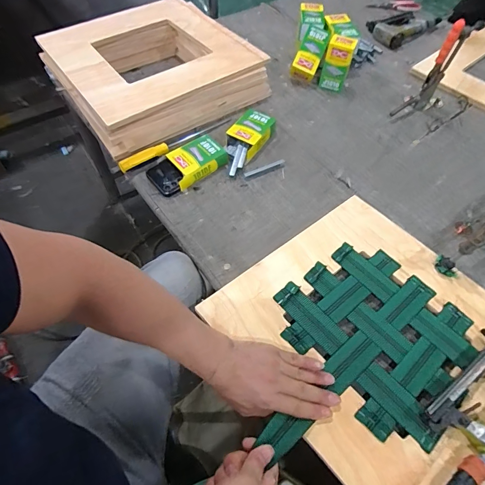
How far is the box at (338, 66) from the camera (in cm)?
92.5
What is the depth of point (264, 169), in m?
0.78
